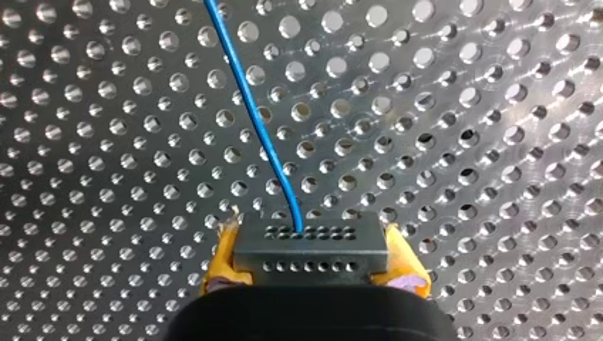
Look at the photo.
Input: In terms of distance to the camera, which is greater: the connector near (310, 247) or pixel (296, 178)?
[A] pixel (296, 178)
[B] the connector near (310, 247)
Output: A
